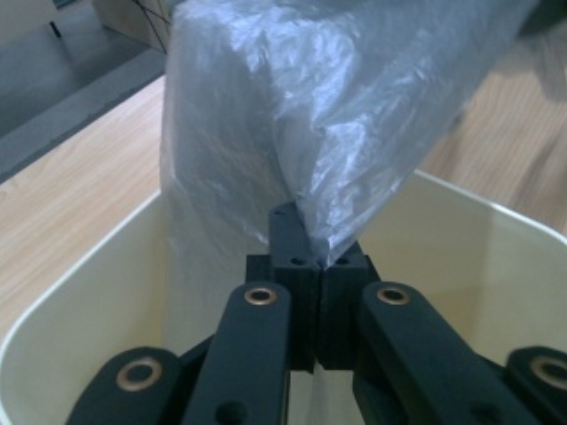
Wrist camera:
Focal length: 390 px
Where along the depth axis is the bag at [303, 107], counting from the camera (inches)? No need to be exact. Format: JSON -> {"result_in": 4}
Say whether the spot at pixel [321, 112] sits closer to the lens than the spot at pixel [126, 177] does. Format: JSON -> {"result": true}
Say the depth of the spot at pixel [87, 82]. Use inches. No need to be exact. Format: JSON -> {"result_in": 61}
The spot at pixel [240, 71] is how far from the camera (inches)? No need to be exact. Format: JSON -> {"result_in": 5}
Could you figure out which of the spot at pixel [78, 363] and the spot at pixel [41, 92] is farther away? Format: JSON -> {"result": "spot at pixel [41, 92]"}
